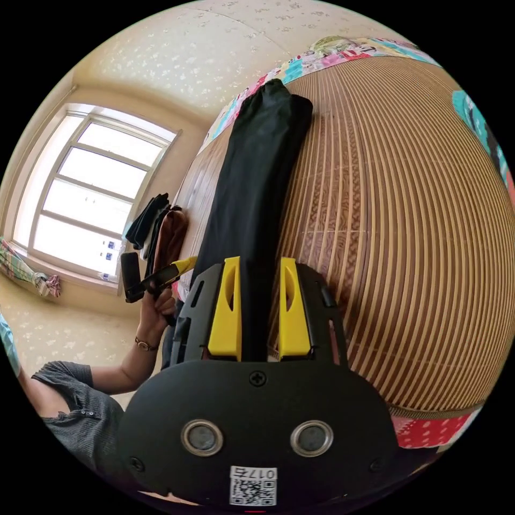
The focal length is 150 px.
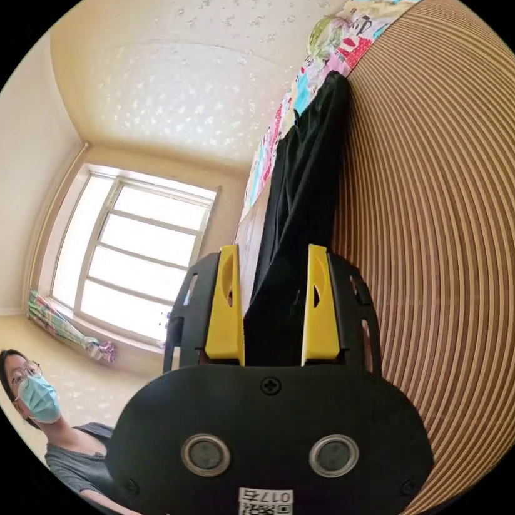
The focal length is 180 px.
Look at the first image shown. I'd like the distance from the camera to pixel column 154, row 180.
1336 mm

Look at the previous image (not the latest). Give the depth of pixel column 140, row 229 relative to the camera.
731 mm

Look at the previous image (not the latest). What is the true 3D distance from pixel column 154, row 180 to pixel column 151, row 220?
1057 mm

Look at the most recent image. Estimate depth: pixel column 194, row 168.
2087 mm

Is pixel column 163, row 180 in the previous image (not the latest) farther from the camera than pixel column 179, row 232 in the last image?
no

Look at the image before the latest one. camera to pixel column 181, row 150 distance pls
1434 mm

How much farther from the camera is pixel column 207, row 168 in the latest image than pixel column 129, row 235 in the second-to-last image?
1402 mm

